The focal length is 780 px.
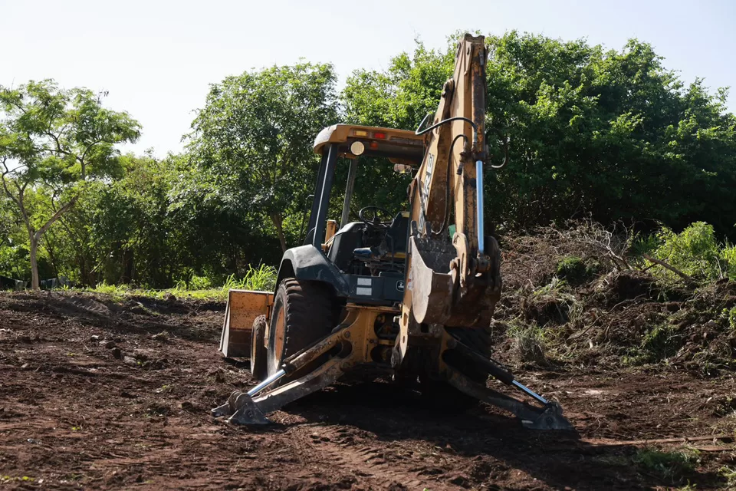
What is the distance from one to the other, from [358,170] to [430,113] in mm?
11318

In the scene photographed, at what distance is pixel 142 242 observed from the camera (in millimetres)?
30297

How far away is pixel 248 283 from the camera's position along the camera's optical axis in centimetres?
1891

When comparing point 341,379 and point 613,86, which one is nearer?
point 341,379

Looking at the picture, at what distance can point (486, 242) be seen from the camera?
516cm

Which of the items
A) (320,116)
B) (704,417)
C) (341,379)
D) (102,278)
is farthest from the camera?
(102,278)

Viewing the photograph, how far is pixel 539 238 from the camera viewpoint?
43.5 ft

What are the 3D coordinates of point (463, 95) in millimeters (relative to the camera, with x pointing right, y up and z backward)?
(696, 1094, -5688)

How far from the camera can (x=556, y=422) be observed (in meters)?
6.05

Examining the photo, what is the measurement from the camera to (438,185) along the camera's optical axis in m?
5.94

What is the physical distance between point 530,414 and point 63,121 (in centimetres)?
1993

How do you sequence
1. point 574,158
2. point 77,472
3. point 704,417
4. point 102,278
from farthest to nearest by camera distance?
point 102,278 → point 574,158 → point 704,417 → point 77,472

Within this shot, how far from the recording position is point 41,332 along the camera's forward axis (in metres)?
10.7

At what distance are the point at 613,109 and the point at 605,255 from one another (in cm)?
870

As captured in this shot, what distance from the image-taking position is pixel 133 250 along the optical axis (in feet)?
101

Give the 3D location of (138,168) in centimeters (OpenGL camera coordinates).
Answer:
(-948, 318, -3219)

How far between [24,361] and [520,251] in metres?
8.42

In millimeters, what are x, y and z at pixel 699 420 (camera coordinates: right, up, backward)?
(2677, -1408, -6293)

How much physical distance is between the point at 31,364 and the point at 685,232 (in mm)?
9106

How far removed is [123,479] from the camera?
13.9 feet

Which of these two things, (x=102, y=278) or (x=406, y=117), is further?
(x=102, y=278)

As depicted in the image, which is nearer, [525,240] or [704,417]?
[704,417]

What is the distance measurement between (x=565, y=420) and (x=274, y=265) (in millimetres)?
22941
